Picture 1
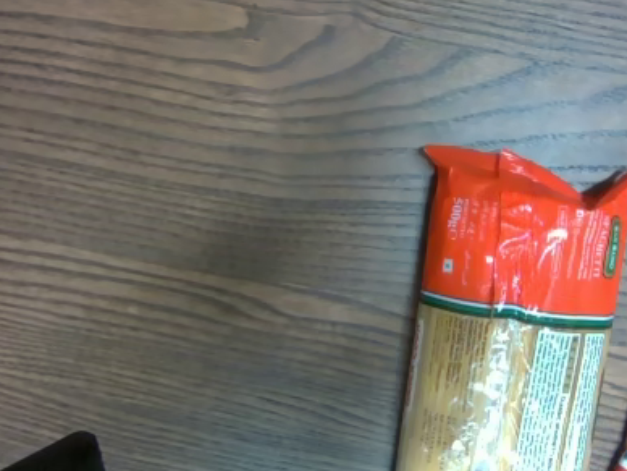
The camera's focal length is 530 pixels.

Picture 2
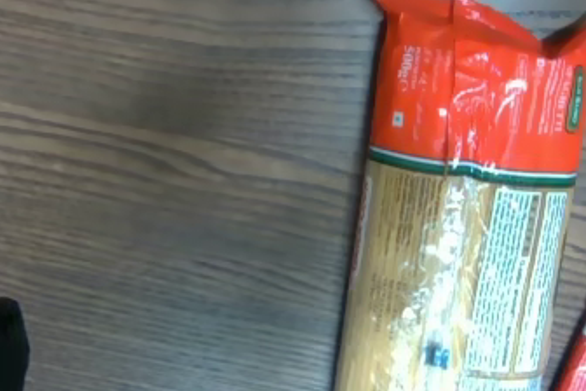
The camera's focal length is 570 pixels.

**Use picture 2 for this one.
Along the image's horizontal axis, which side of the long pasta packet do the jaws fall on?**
left

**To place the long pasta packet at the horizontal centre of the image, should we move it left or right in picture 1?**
left

